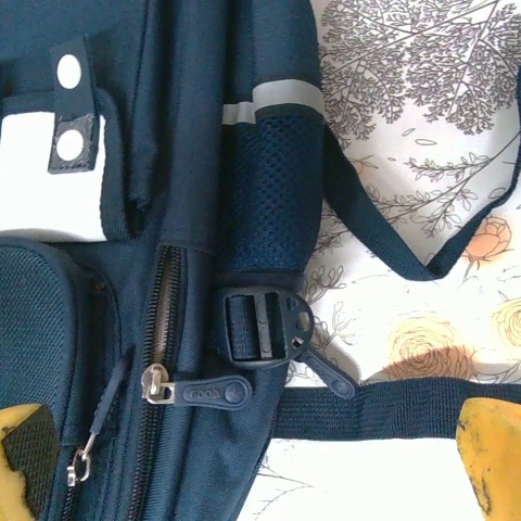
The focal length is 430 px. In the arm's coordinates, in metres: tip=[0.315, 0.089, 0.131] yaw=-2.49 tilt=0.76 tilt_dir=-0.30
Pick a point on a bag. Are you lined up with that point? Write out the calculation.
Bag: pixel (121, 165)
Where the gripper would land if it went straight down: (374, 370)
Error right in the image: about -0.082 m
Error up in the image: about 0.089 m
Image right, in the arm's axes = (cos(yaw), sin(yaw)) = (cos(-2.49), sin(-2.49)) = (-0.795, -0.606)
Image up, in the arm's axes = (-sin(yaw), cos(yaw)) = (0.606, -0.795)
Move = error right * image right + error up * image up = -0.082 * (-0.795, -0.606) + 0.089 * (0.606, -0.795) = (0.119, -0.021) m
New position = tip + move = (0.315, 0.089) + (0.119, -0.021) = (0.434, 0.068) m
Distance to move = sqrt(0.119^2 + (-0.021)^2) = 0.121 m
Lined up (within 0.02 m)? 0.121 >= 0.02, so no
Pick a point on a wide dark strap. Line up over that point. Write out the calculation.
Wide dark strap: pixel (419, 407)
Where the gripper would land if it went straight down: (374, 370)
Error right in the image: about 0.021 m
Error up in the image: about -0.012 m
Image right, in the arm's axes = (cos(yaw), sin(yaw)) = (cos(-2.49), sin(-2.49)) = (-0.795, -0.606)
Image up, in the arm's axes = (-sin(yaw), cos(yaw)) = (0.606, -0.795)
Move = error right * image right + error up * image up = 0.021 * (-0.795, -0.606) + (-0.012) * (0.606, -0.795) = (-0.024, -0.003) m
New position = tip + move = (0.315, 0.089) + (-0.024, -0.003) = (0.291, 0.086) m
Distance to move = sqrt((-0.024)^2 + (-0.003)^2) = 0.024 m
Already lined up (within 0.02 m)? 0.024 >= 0.02, so no
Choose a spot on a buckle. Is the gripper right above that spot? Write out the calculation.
Buckle: pixel (265, 322)
Where the gripper would land if it went straight down: (374, 370)
Error right in the image: about -0.029 m
Error up in the image: about 0.022 m
Image right, in the arm's axes = (cos(yaw), sin(yaw)) = (cos(-2.49), sin(-2.49)) = (-0.795, -0.606)
Image up, in the arm's axes = (-sin(yaw), cos(yaw)) = (0.606, -0.795)
Move = error right * image right + error up * image up = -0.029 * (-0.795, -0.606) + 0.022 * (0.606, -0.795) = (0.036, 0.000) m
New position = tip + move = (0.315, 0.089) + (0.036, 0.000) = (0.351, 0.089) m
Distance to move = sqrt(0.036^2 + 0.000^2) = 0.036 m
Lined up (within 0.02 m)? 0.036 >= 0.02, so no
